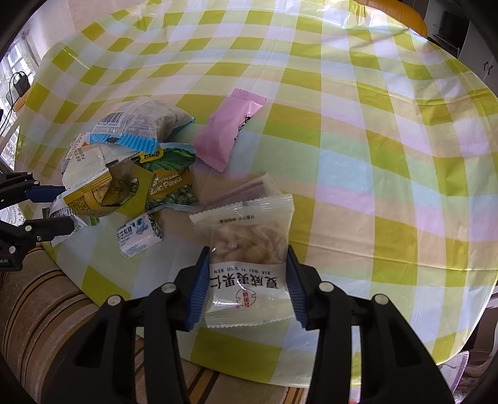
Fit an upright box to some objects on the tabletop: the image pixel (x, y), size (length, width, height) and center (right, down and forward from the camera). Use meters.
- small white candy wrapper: [141, 233], [0.035, 0.022, 0.016], [-0.079, 0.026, 0.124] m

